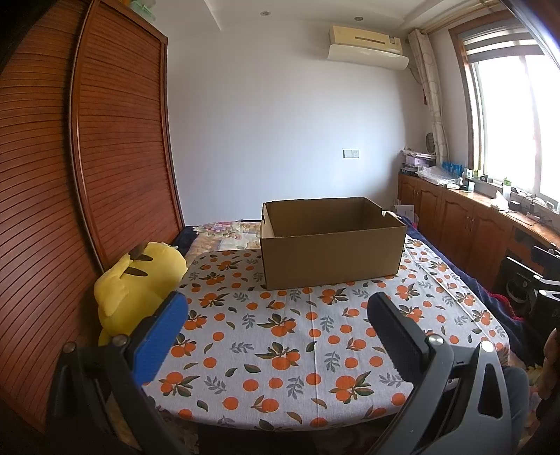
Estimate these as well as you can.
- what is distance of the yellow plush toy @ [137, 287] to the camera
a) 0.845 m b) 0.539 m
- b)
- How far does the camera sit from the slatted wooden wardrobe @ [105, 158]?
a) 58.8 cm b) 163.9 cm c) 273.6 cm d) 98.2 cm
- a)
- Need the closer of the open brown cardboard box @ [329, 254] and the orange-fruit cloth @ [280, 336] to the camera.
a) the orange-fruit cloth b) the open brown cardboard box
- a)
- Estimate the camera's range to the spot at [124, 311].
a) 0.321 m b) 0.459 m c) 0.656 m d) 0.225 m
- b)
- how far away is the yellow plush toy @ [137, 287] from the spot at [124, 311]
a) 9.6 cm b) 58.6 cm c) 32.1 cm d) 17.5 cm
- a)
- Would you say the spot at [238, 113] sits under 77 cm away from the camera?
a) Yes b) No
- b)
